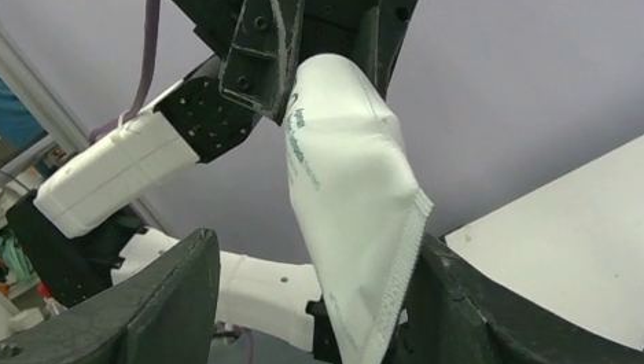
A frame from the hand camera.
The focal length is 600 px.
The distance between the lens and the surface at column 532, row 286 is 61.7cm.
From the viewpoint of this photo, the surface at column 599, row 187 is 68.4cm away.
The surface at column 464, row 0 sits 69.9cm from the camera.
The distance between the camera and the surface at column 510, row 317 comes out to 8.9cm.
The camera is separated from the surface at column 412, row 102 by 75.5cm.
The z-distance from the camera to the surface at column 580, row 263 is 60.4cm.
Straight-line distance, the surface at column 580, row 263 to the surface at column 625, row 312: 8.5cm.
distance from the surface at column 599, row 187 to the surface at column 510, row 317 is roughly 66.3cm
